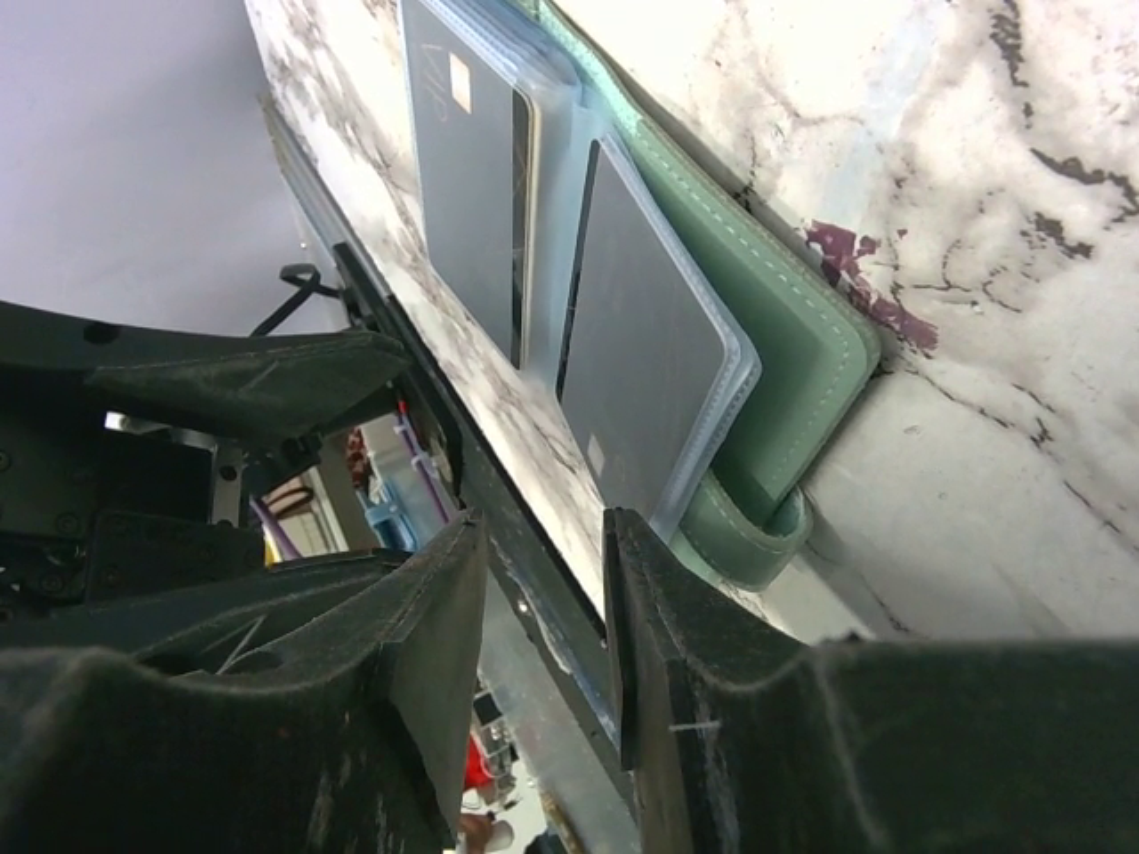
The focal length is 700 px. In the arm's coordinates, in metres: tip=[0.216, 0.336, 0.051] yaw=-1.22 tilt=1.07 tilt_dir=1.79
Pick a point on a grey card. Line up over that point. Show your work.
Grey card: pixel (468, 114)
Spot straight below the gripper: (638, 483)
Offset right in the image ≈ -0.068 m
Offset up in the image ≈ 0.061 m
Image right, in the arm's axes = (cos(yaw), sin(yaw)) = (cos(-1.22), sin(-1.22)) = (0.344, -0.939)
Image up, in the arm's axes = (-sin(yaw), cos(yaw)) = (0.939, 0.344)
Move = offset right × image right + offset up × image up = -0.068 × (0.344, -0.939) + 0.061 × (0.939, 0.344) = (0.034, 0.085) m
Target = tip + move = (0.216, 0.336) + (0.034, 0.085) = (0.250, 0.421) m
Length of the move = √(0.034² + 0.085²) = 0.092 m
Lined up already (within 0.02 m)? 0.092 ≥ 0.02, so no
